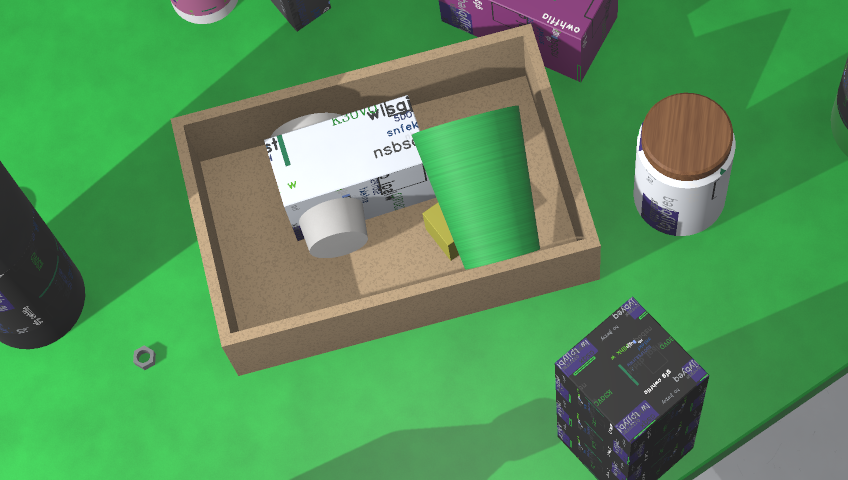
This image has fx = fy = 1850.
the cup seen at (482, 185) depth (meters) = 1.39
pixel (459, 431) vs the box seen at (629, 397) nearer camera = box seen at (629, 397)
further back: pixel (589, 429) or pixel (231, 193) = pixel (231, 193)
lens-to-jar seen at (683, 164) distance (meters) = 1.38
